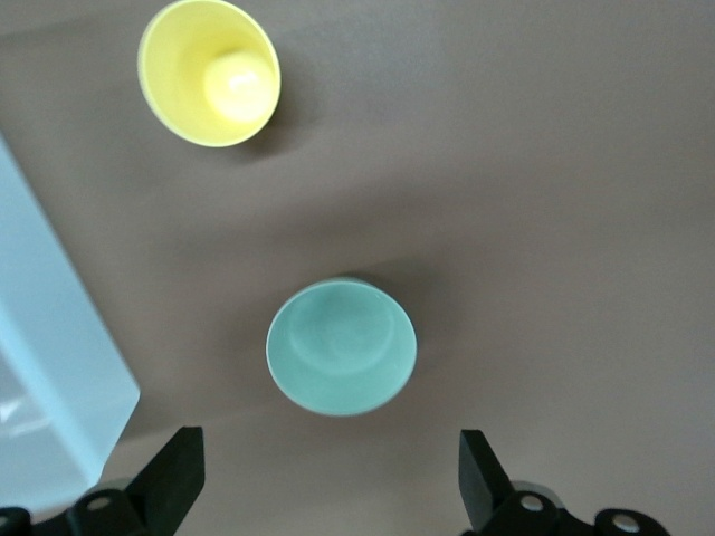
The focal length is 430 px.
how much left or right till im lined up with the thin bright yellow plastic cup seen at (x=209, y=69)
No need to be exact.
Left 10 cm.

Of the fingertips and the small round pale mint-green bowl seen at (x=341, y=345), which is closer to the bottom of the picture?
The fingertips.

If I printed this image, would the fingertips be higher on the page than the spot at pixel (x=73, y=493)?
Yes.

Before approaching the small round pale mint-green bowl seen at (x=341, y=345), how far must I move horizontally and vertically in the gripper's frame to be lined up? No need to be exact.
Left 1 cm; down 2 cm.

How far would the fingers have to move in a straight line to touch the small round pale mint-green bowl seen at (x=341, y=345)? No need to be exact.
22 cm.

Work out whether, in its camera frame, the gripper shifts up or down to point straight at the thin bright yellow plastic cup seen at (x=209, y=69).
Up.

